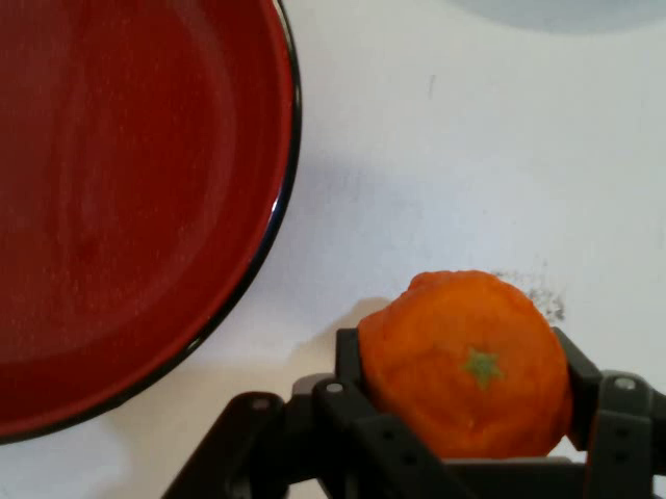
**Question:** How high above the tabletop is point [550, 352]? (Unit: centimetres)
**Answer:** 11.4 centimetres

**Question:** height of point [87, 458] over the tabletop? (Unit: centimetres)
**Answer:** 0.0 centimetres

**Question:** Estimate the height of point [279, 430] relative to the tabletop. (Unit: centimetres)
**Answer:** 13.1 centimetres

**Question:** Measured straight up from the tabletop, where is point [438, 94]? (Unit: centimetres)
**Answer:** 0.0 centimetres

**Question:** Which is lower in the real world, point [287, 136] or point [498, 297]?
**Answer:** point [287, 136]

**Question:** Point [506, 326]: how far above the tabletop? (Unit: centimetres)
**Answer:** 11.2 centimetres

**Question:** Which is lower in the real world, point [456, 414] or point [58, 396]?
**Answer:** point [58, 396]

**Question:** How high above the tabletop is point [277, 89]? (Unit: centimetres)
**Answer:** 3.0 centimetres

